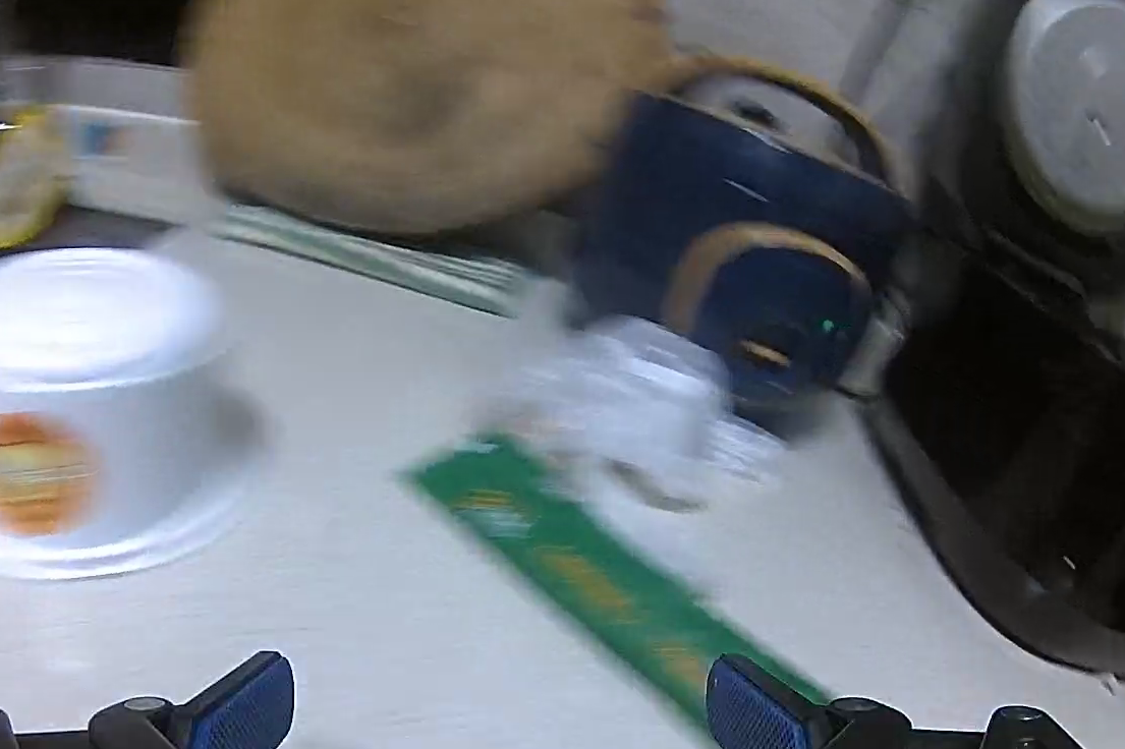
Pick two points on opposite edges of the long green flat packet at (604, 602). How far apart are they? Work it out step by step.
Real size: about 3.8 cm
Edges: (582, 630), (642, 556)
Size in the image = sqrt((642 - 582)^2 + (630 - 556)^2) = 95 px
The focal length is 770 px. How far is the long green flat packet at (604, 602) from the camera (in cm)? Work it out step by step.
Distance = focal length * real size / size in the image = 770 * 3.8 / 95 = 30.8 cm
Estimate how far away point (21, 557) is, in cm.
23.8
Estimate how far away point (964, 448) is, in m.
0.389
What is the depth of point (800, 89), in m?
0.406
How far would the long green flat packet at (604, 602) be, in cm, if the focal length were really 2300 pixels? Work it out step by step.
Distance = focal length * real size / size in the image = 2300 * 3.8 / 95 = 92.0 cm
